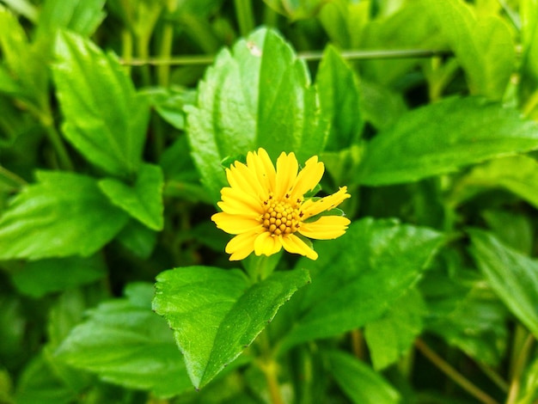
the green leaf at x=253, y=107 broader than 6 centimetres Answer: No.
